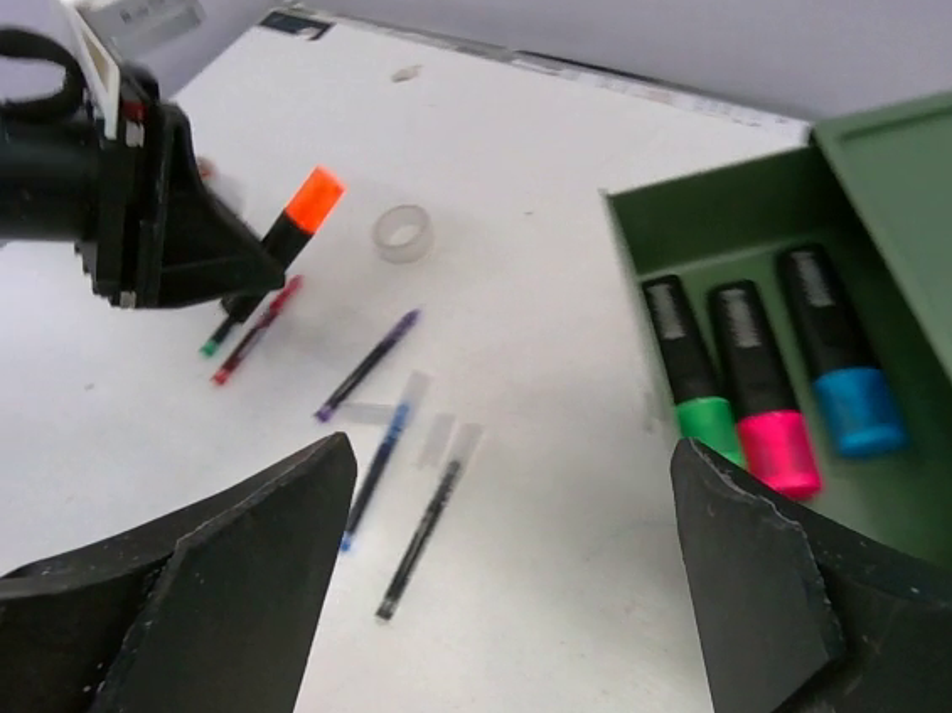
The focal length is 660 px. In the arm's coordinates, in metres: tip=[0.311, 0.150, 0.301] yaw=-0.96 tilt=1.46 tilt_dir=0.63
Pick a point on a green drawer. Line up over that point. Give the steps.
Green drawer: pixel (937, 499)
Where the gripper would land: (615, 667)
Offset right in the picture: about 0.136 m
Offset up in the picture: about 0.030 m
Picture right, in the arm's axes = (cos(yaw), sin(yaw)) = (cos(-0.96), sin(-0.96)) = (0.574, -0.819)
Picture up, in the arm's axes = (-sin(yaw), cos(yaw)) = (0.819, 0.574)
Move = offset right * picture right + offset up * picture up = 0.136 * (0.574, -0.819) + 0.030 * (0.819, 0.574) = (0.103, -0.094) m
Goal = tip + move = (0.311, 0.150) + (0.103, -0.094) = (0.414, 0.056) m
Distance to move = sqrt(0.103^2 + (-0.094)^2) = 0.139 m
Lined up to begin with (within 0.02 m)? 0.139 >= 0.02, so no
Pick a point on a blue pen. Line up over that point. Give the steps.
Blue pen: pixel (417, 385)
Where the gripper would land: (615, 667)
Offset right in the picture: about -0.140 m
Offset up in the picture: about 0.202 m
Picture right, in the arm's axes = (cos(yaw), sin(yaw)) = (cos(-0.96), sin(-0.96)) = (0.574, -0.819)
Picture up, in the arm's axes = (-sin(yaw), cos(yaw)) = (0.819, 0.574)
Move = offset right * picture right + offset up * picture up = -0.140 * (0.574, -0.819) + 0.202 * (0.819, 0.574) = (0.085, 0.231) m
Goal = tip + move = (0.311, 0.150) + (0.085, 0.231) = (0.396, 0.381) m
Distance to move = sqrt(0.085^2 + 0.231^2) = 0.246 m
Lined up to begin with (within 0.02 m)? 0.246 >= 0.02, so no
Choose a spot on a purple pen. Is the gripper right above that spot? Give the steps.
Purple pen: pixel (410, 319)
Where the gripper would land: (615, 667)
Offset right in the picture: about -0.151 m
Offset up in the picture: about 0.263 m
Picture right, in the arm's axes = (cos(yaw), sin(yaw)) = (cos(-0.96), sin(-0.96)) = (0.574, -0.819)
Picture up, in the arm's axes = (-sin(yaw), cos(yaw)) = (0.819, 0.574)
Move = offset right * picture right + offset up * picture up = -0.151 * (0.574, -0.819) + 0.263 * (0.819, 0.574) = (0.129, 0.275) m
Goal = tip + move = (0.311, 0.150) + (0.129, 0.275) = (0.440, 0.425) m
Distance to move = sqrt(0.129^2 + 0.275^2) = 0.304 m
Lined up (within 0.02 m)? 0.304 >= 0.02, so no
